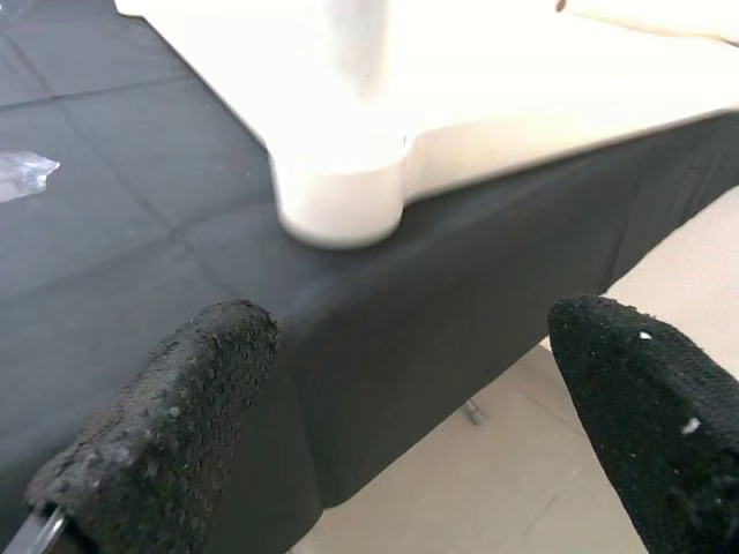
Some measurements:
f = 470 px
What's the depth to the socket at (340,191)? 17.6 cm
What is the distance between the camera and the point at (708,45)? 34.9 cm
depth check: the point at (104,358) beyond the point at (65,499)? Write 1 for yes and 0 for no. 1
